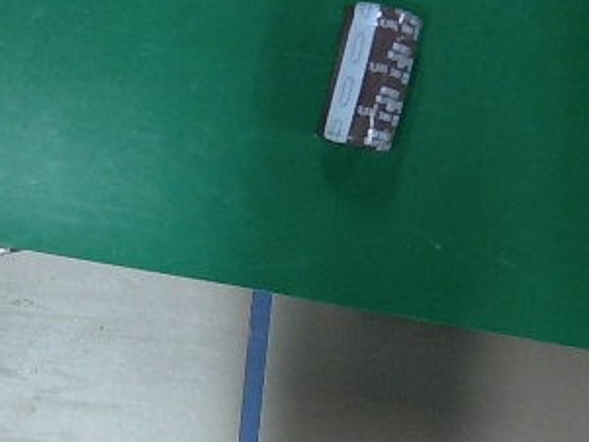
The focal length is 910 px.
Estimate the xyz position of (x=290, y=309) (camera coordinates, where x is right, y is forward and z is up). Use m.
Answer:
(-0.002, 0.454, -0.045)

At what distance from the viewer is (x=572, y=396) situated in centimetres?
46.3

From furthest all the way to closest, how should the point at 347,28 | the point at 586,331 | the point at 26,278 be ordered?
the point at 26,278 > the point at 586,331 > the point at 347,28

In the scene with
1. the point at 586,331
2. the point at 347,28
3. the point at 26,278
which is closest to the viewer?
the point at 347,28

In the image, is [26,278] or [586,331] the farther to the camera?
[26,278]

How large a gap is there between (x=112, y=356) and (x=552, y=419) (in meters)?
0.225

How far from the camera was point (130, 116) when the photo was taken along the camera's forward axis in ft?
1.226

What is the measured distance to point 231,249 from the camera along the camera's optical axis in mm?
377

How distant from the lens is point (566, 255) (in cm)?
38.7

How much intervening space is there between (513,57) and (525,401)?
0.582 feet

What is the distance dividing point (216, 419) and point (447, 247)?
0.154 metres

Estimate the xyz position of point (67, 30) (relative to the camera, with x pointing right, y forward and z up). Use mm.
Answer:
(-93, 371, 78)

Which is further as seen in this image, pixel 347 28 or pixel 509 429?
pixel 509 429

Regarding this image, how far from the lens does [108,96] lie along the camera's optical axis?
1.224 ft

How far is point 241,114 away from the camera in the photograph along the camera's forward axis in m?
0.377

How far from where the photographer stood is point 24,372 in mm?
449

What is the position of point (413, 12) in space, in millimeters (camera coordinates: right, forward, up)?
(47, 380, 83)

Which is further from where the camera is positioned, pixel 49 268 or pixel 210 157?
pixel 49 268

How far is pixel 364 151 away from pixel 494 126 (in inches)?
2.10

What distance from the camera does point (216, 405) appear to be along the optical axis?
454 mm

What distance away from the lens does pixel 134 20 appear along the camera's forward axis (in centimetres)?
37.3

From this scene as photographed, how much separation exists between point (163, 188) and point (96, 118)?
0.130 ft

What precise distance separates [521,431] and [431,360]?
59 millimetres
